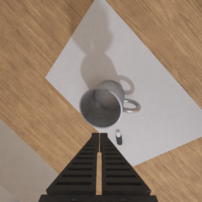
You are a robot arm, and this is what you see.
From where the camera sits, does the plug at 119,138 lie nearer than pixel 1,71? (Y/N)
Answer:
Y.
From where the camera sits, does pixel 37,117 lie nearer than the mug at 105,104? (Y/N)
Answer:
N.
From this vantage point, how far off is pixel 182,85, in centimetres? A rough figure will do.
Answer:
23 centimetres.
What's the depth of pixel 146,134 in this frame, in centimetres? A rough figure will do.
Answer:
30 centimetres.
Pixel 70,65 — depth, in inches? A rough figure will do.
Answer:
11 inches.
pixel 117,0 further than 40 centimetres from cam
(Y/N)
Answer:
N.
